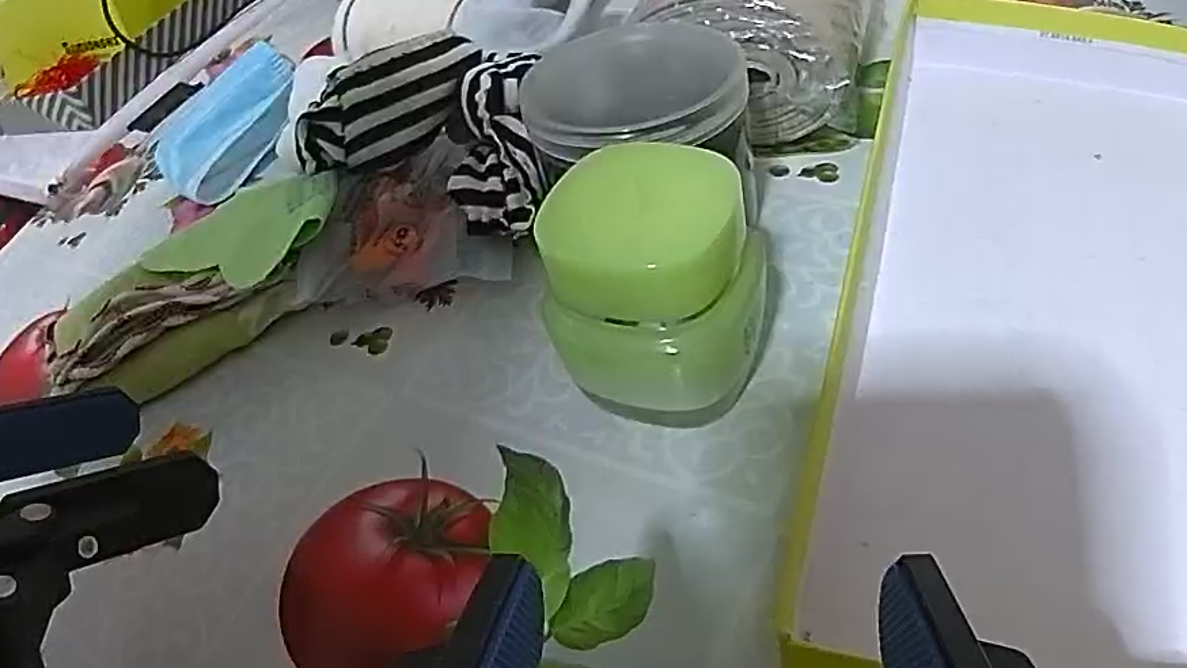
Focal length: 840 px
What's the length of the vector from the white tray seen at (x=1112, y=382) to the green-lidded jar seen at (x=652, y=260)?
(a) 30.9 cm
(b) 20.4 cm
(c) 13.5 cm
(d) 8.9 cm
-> (c)
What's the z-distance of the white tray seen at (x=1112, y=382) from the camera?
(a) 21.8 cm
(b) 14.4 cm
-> (a)
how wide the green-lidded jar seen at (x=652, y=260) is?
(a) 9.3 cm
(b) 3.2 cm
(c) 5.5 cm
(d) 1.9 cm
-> (c)
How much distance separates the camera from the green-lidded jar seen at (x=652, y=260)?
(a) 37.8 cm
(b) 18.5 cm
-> (b)
